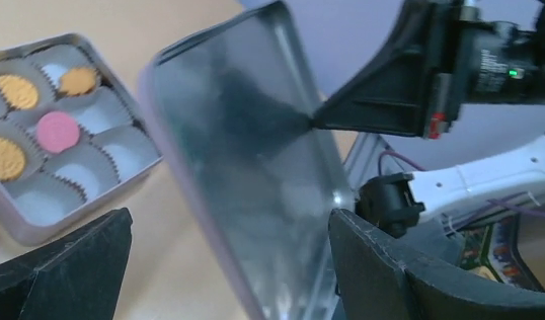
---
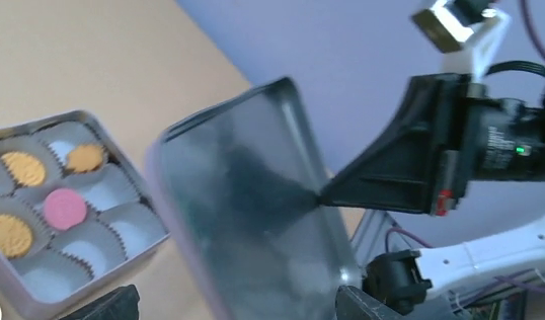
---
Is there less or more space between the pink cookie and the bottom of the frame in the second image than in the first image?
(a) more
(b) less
b
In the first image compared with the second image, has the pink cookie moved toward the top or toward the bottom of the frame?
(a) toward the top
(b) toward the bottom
a
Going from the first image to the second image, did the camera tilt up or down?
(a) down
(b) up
b
